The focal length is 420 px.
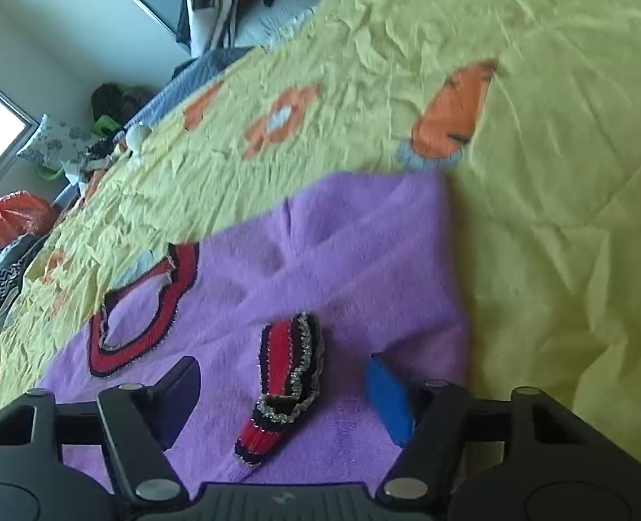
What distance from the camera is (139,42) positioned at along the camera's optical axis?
7.996 feet

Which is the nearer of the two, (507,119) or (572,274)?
(572,274)

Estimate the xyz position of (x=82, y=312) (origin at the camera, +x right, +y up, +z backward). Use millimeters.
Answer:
(-281, -61, -441)

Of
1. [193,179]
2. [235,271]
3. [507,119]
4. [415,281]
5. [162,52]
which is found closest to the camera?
[415,281]

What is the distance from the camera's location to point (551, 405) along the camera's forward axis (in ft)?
0.265

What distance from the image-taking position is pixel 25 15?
217.2cm

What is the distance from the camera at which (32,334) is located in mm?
544

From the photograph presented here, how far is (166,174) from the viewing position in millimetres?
535

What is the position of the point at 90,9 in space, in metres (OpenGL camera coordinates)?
(-1.534, 1.745, -2.210)

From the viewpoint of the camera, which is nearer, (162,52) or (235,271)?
(235,271)

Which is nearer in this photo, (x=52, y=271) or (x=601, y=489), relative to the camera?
(x=601, y=489)

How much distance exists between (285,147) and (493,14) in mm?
201

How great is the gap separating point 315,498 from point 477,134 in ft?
0.644

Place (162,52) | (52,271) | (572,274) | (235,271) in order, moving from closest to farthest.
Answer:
(572,274) < (235,271) < (52,271) < (162,52)

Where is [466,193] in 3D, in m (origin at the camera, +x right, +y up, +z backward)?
(0.068, 0.031, -0.187)

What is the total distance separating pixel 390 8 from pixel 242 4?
5.434 ft

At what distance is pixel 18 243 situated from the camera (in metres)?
1.197

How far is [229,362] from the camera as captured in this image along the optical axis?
213mm

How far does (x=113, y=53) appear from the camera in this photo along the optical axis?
2509 mm

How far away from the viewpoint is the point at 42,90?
2.387 metres

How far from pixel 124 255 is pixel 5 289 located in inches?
35.52

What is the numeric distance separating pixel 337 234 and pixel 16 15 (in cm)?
351.1

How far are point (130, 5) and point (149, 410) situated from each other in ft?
9.760
